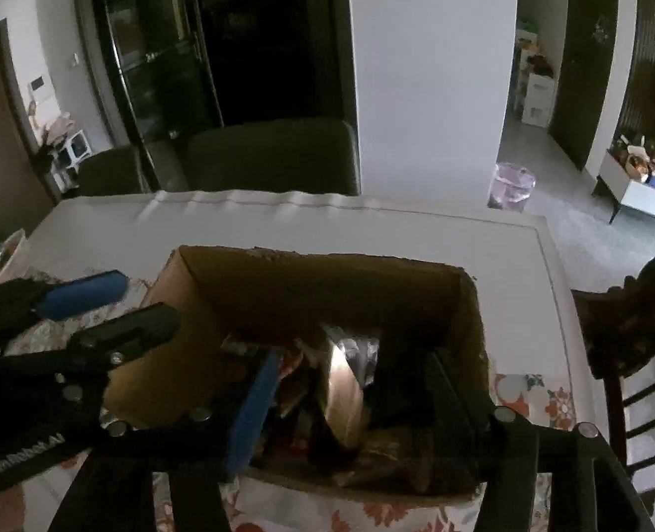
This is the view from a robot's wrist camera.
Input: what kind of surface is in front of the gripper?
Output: A table with a white and floral covering
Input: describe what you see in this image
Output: Black gripper arms with blue parts reach around an open cardboard box of mixed packets on a table, with chairs, a white wall and a hallway behind.
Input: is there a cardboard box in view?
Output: Yes, there is.
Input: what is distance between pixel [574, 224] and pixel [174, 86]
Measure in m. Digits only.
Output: 2.46
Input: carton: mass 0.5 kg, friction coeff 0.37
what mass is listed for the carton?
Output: 0.5 kg
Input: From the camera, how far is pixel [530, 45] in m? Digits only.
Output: 2.16
